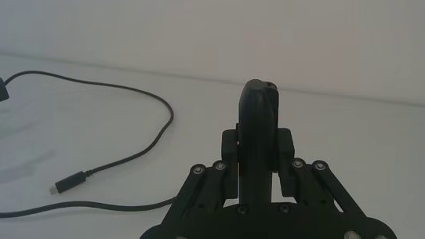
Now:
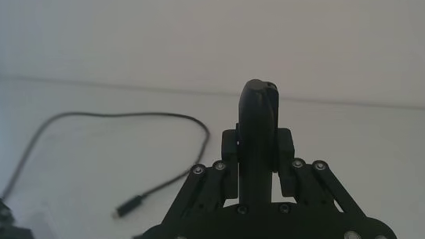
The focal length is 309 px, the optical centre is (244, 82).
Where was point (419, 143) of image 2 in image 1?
[386, 133]
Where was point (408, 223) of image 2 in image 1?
[371, 209]
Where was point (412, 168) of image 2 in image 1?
[377, 157]
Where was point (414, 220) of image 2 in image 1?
[376, 206]
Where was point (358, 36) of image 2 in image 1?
[335, 26]
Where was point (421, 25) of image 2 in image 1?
[395, 20]
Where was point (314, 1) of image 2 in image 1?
out of view
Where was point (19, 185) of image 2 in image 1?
out of view
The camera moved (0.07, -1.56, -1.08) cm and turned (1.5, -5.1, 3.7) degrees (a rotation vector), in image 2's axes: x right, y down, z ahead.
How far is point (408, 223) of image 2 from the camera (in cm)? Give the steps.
In image 1: (371, 209)
Lens distortion: small
Without the rotation = (371, 209) rotated by (-1.5, 5.1, -3.7) degrees = (415, 214)
Disparity in y = 214 - 223 = -9 px, too small to triangulate
Estimated depth: about 35.9 cm
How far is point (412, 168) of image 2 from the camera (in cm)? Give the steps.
In image 1: (377, 157)
Lens distortion: small
Without the rotation = (377, 157) rotated by (-1.5, 5.1, -3.7) degrees = (417, 159)
Disparity in y = 159 - 168 = -9 px, too small to triangulate
Estimated depth: about 43.2 cm
